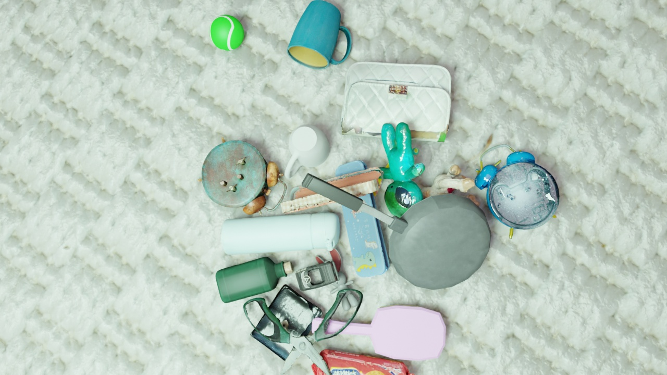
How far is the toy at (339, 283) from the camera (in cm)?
85.9
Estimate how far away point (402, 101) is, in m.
0.83
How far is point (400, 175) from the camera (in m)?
0.79
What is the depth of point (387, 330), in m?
0.82
